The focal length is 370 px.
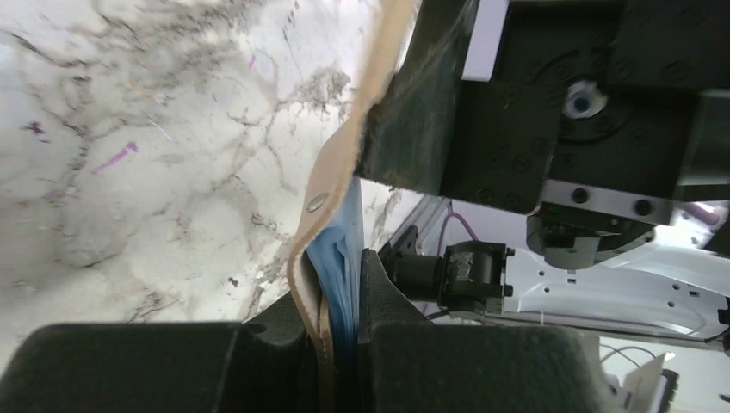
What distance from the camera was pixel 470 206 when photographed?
2.514 feet

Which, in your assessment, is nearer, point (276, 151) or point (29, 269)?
point (29, 269)

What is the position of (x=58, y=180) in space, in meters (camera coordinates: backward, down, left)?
(-0.160, -0.013, 0.135)

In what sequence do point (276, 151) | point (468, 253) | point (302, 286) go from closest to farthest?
point (302, 286)
point (276, 151)
point (468, 253)

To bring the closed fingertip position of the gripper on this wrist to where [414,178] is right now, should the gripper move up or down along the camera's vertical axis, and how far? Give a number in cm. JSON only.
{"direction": "up", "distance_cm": 2.9}

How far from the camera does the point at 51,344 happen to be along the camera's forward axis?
0.033 metres

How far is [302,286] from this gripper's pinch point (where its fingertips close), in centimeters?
7.8

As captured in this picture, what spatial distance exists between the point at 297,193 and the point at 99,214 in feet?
0.519

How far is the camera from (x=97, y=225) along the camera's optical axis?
0.175 m

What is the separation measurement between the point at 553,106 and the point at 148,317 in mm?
217

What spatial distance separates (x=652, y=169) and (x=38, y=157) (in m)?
0.242

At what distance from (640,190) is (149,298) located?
9.15 inches

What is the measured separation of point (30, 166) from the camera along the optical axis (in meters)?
0.152

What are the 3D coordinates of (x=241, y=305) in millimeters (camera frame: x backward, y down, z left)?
(-260, 66, 89)

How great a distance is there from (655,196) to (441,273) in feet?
1.113

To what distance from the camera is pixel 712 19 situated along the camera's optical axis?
0.387 feet

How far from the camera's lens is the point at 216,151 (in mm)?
238

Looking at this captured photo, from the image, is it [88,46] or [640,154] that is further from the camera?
[88,46]

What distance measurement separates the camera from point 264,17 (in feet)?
0.909

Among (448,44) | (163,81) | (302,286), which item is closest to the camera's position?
(302,286)

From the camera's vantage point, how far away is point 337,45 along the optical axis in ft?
1.228

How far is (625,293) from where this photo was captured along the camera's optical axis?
38.8 centimetres

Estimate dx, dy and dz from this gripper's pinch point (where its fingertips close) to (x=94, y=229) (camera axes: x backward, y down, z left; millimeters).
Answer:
(-24, -10, 122)

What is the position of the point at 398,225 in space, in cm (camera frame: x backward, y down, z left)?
(-52.8, 2.1, -4.1)

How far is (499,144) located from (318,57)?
252mm

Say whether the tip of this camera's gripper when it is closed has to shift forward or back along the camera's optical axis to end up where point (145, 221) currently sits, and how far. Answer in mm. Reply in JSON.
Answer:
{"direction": "forward", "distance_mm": 47}

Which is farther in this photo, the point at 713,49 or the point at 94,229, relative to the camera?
the point at 94,229
